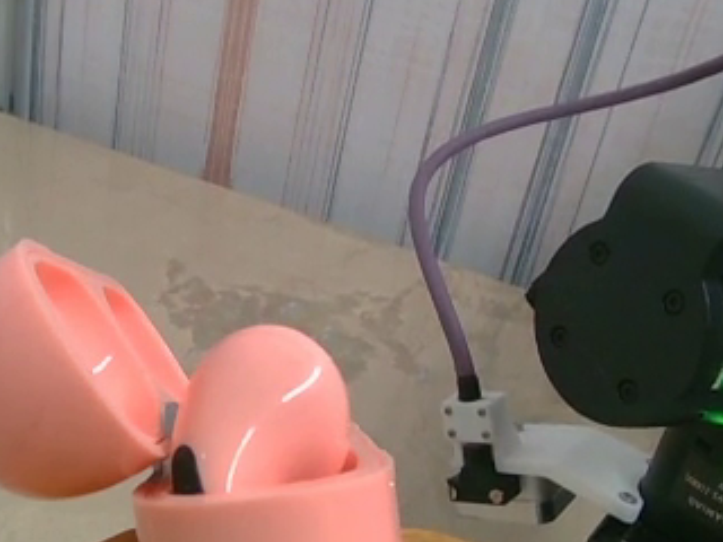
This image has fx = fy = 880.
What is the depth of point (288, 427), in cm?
7.2
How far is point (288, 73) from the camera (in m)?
0.799
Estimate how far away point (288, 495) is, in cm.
6.2
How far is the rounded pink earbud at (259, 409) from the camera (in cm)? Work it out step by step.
Physical size ≈ 1.5 cm
Edge pixels: (179, 409), (349, 409)
Size in pixels = 349 − 179 = 170 px
Depth = focal length × physical size ÷ size in pixels = 880 × 1.5 ÷ 170 = 7.8 cm
